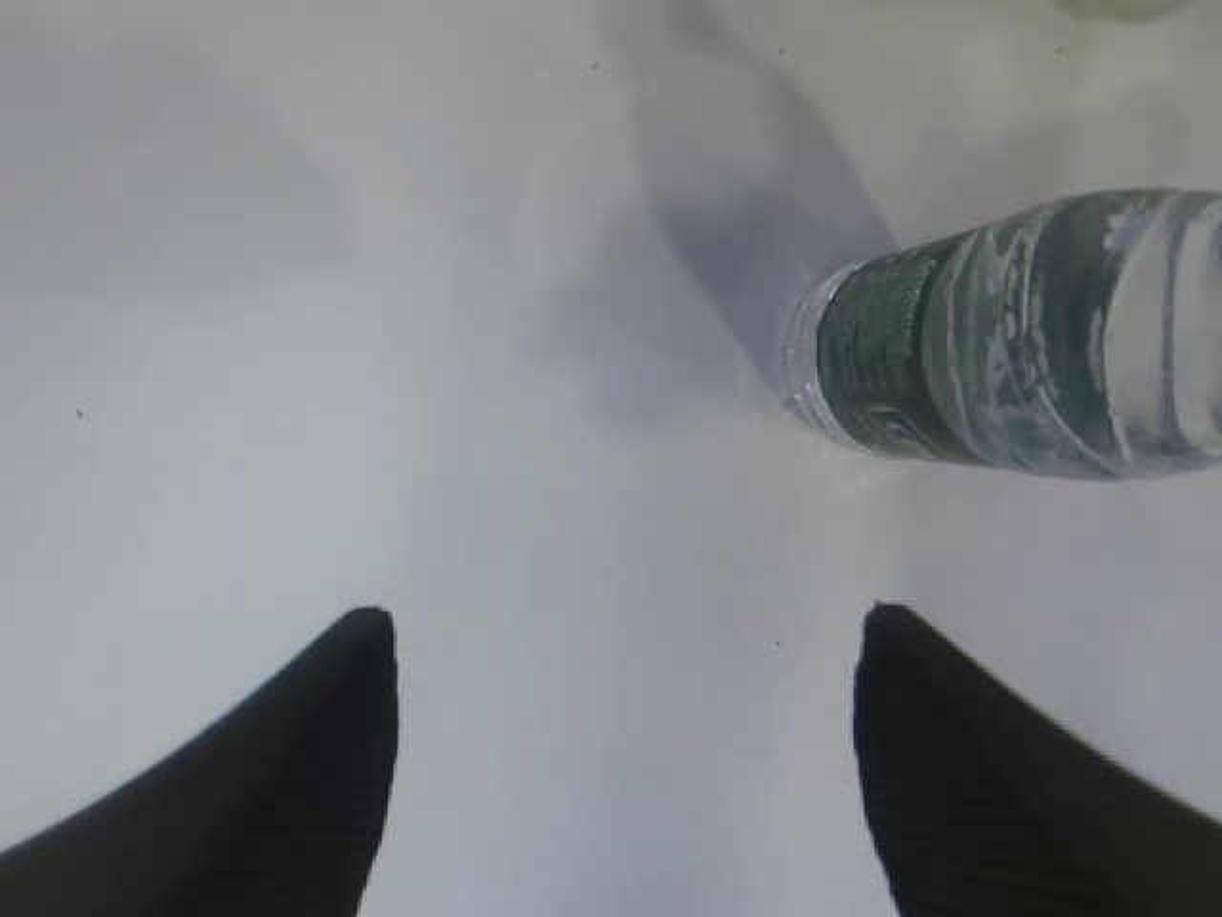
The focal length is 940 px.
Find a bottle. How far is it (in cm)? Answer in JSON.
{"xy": [1030, 333], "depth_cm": 17.6}
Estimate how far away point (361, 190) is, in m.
0.251
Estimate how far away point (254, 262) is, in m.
0.246
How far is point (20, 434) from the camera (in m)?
0.235
